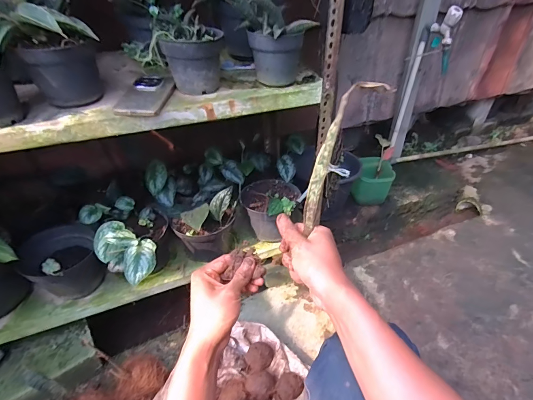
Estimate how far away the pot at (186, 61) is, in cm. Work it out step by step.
Edge pixels: (206, 26), (205, 94)
Physical size ≈ 13.5 cm
Apparent size = √((206 − 205)² + (94 − 26)²) = 68 px
Focal length ≈ 320 px
Distance from the camera = focal length × physical size ÷ apparent size = 320 × 13.5 ÷ 68 = 63.5 cm
